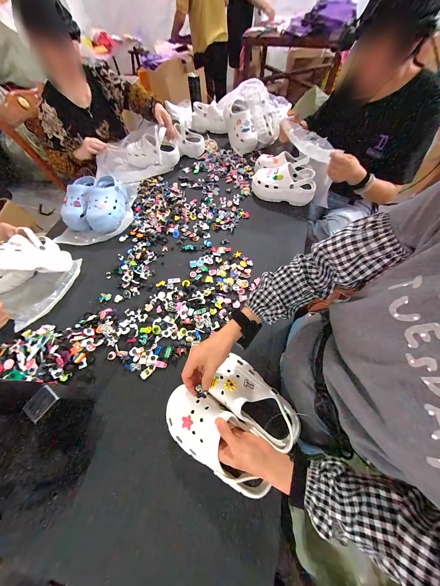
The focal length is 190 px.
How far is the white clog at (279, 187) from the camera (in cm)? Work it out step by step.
Edges: (252, 178), (316, 188)
True size ≈ 26.7 cm
Size in the image = √((316 − 252)² + (188 − 178)²) = 65 px
Depth = focal length × true size ÷ size in the image = 190 × 26.7 ÷ 65 = 78.0 cm
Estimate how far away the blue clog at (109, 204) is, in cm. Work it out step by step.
Edges: (106, 175), (106, 234)
True size ≈ 22.9 cm
Size in the image = 234 − 175 = 59 px
Depth = focal length × true size ÷ size in the image = 190 × 22.9 ÷ 59 = 73.7 cm
